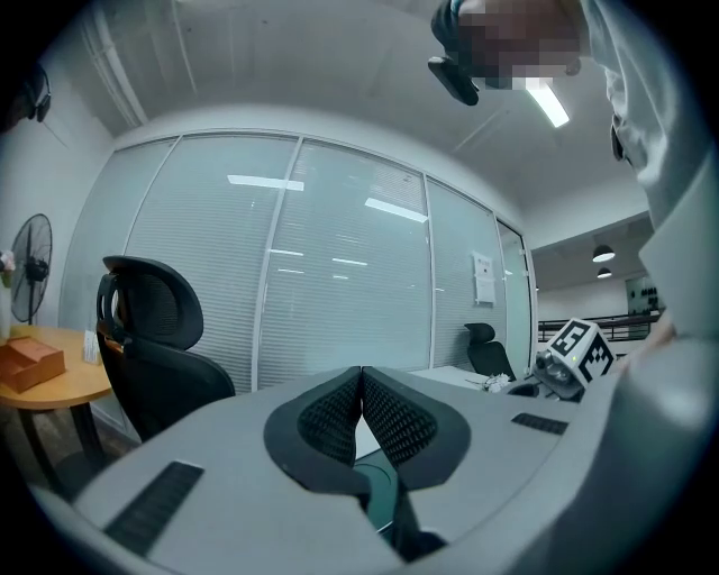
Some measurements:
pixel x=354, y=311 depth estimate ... 1066 mm
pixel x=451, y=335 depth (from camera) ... 1289 mm
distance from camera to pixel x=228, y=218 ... 904 mm
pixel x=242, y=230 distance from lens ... 923 mm
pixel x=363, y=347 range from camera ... 1045 mm
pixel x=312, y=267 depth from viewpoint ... 1025 mm
